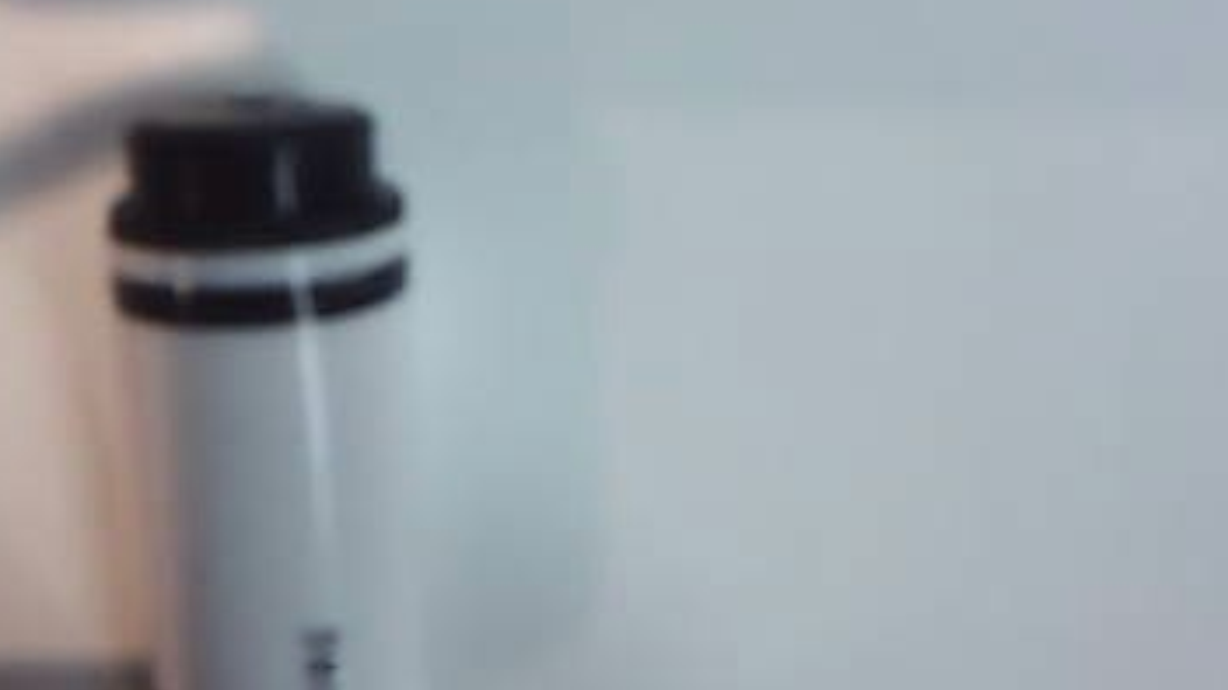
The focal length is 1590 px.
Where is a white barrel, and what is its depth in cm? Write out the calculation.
Position in the image: (267, 345)
Opposite edges: (156, 658), (418, 644)
Apparent span = sqrt((418 - 156)**2 + (658 - 644)**2) = 262 px
Actual span ~ 1.3 cm
Depth = focal length * actual span / apparent span = 1590 * 1.3 / 262 = 7.9 cm
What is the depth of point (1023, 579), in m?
0.098
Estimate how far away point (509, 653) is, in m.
0.099
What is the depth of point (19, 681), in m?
0.100
